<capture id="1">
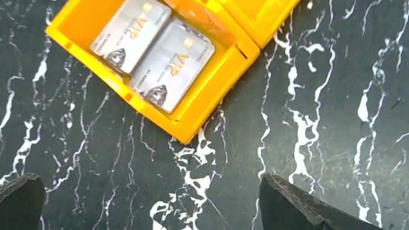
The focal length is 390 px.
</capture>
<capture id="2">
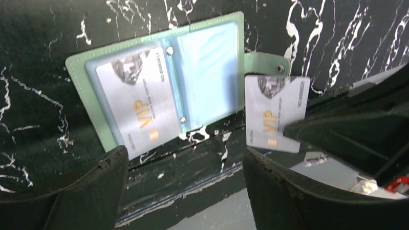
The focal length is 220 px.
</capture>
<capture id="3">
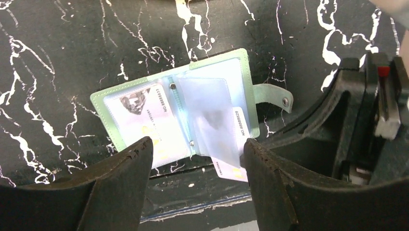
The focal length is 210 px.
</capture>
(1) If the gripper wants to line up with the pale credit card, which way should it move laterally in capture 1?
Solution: left
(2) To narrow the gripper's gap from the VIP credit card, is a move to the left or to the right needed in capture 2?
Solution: right
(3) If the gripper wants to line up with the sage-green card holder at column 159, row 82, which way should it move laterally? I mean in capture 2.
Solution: left
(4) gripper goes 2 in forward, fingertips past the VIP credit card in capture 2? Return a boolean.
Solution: false
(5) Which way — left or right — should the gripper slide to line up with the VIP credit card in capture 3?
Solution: left
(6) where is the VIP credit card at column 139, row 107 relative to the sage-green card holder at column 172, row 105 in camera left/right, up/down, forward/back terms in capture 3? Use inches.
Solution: left by 1.2 in; down by 0.1 in; back by 0.3 in
